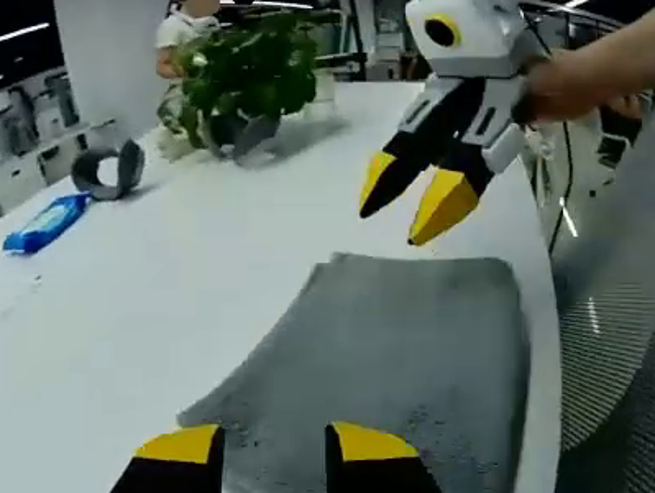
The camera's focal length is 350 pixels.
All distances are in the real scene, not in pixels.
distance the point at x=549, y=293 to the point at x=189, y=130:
68.8 cm
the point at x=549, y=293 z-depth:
27.0 cm
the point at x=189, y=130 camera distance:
66.1 cm
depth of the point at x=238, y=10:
434.5 cm
